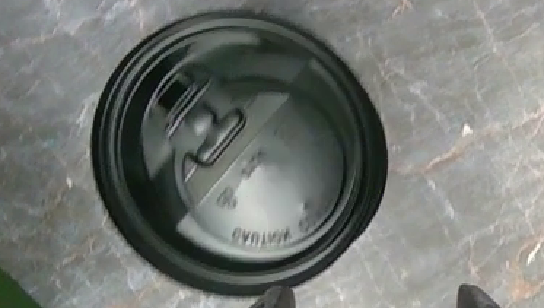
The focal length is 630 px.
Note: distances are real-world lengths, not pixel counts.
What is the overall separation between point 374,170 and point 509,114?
80mm

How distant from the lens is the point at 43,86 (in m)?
0.29

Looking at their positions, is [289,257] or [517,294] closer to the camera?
[289,257]

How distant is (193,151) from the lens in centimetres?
22.1

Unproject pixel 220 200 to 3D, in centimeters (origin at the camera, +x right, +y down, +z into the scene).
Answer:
(-1.7, 1.6, 22.3)

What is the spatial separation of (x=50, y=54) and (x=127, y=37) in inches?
1.35

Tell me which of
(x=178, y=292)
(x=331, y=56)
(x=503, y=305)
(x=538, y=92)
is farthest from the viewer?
(x=178, y=292)

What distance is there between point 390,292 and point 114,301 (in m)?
0.13

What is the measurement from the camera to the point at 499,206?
0.863ft

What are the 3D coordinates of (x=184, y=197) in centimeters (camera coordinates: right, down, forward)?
(-2.9, 1.5, 22.5)

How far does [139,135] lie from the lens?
22.2cm

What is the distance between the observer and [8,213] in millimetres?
306

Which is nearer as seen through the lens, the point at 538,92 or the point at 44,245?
the point at 538,92

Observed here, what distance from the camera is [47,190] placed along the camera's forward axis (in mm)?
300

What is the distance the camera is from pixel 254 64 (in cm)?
21.3

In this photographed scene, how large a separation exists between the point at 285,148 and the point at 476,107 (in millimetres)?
91

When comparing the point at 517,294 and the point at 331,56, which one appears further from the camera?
the point at 517,294

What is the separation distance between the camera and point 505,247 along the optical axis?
0.874 ft

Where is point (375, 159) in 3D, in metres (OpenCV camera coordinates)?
(0.035, 0.002, 0.213)

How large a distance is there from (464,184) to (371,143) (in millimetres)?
76

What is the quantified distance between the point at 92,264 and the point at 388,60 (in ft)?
0.54

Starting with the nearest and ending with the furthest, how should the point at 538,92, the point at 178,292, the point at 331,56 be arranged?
the point at 331,56 → the point at 538,92 → the point at 178,292

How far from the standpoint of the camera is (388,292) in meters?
0.28
